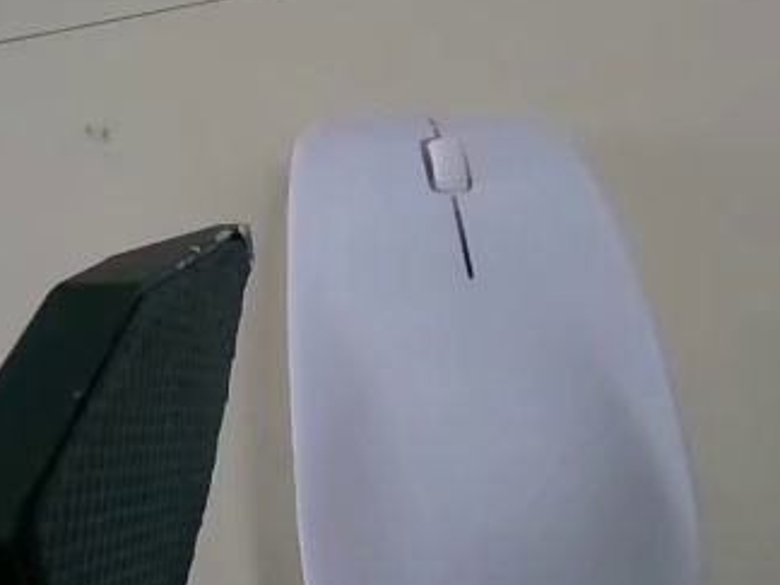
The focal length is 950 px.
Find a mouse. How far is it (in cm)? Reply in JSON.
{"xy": [497, 506], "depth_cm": 13.2}
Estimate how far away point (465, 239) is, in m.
0.166
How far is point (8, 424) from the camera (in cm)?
6.2
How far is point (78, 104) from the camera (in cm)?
21.0
